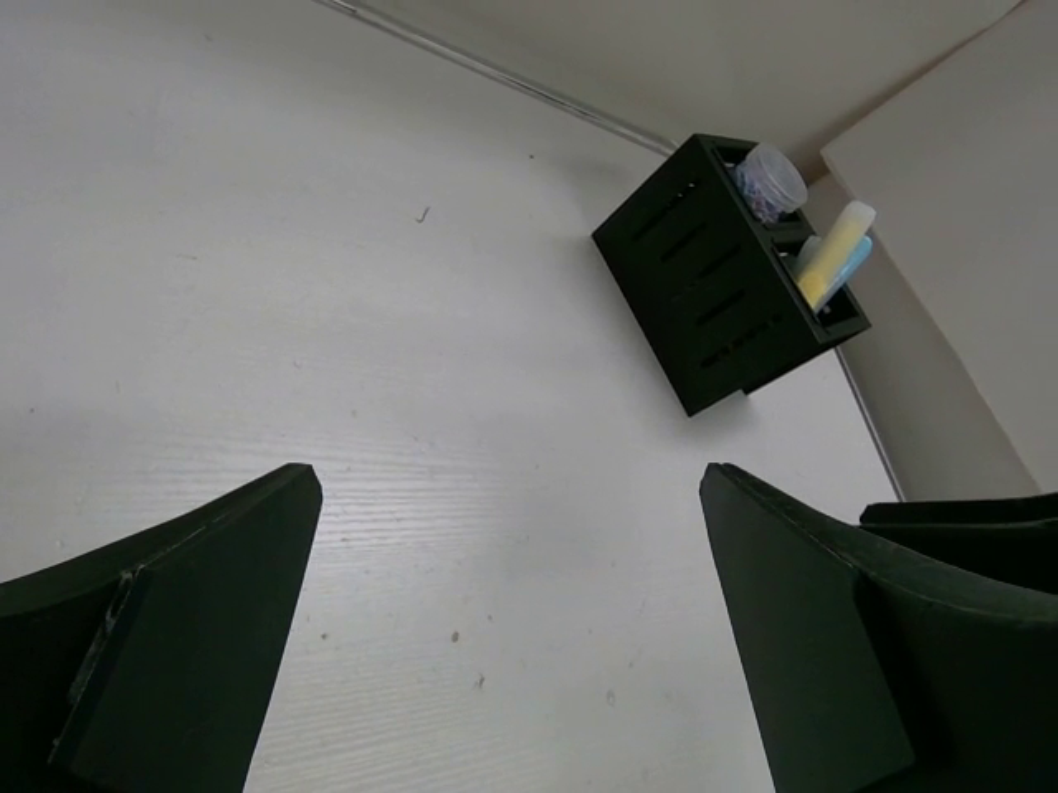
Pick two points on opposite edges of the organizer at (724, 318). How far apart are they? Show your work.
Actual size ~ 18.9 cm
Opposite edges: (664, 163), (781, 374)
Size in the image = sqrt((781 - 664)**2 + (374 - 163)**2) = 241 px
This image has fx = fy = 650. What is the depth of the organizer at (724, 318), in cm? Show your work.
Depth = focal length * actual size / size in the image = 650 * 18.9 / 241 = 51.0 cm
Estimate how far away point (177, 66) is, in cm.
39.9
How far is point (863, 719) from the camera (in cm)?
7.8
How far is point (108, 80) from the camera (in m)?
0.367
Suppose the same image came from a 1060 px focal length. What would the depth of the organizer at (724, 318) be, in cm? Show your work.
Depth = focal length * actual size / size in the image = 1060 * 18.9 / 241 = 83.1 cm
